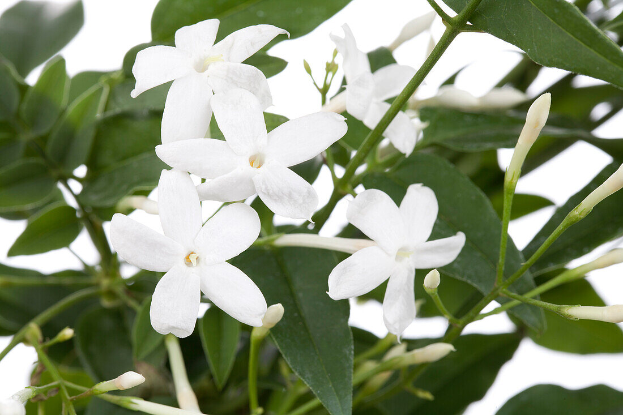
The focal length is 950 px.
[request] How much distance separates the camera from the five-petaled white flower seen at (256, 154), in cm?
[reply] 12.8 centimeters
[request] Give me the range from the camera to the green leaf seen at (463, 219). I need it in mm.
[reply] 162 millimeters
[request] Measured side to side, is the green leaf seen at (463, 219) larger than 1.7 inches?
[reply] No
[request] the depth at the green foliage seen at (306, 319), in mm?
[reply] 148 millimeters
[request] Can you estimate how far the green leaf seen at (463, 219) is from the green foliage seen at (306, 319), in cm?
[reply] 3.4 centimeters
